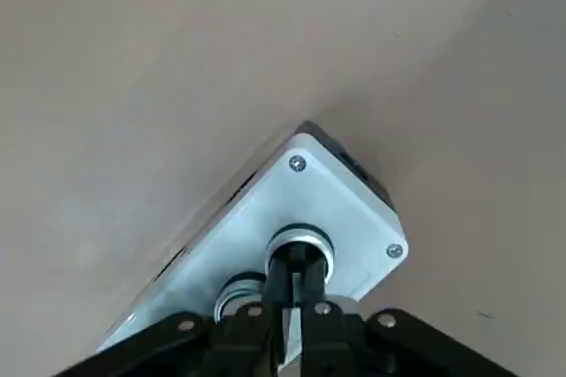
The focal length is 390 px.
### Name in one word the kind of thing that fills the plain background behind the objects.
Surface

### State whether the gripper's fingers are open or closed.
Closed or nearly closed

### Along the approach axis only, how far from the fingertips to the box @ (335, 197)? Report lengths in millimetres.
roughly 11 millimeters

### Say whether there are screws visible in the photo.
Yes, there are

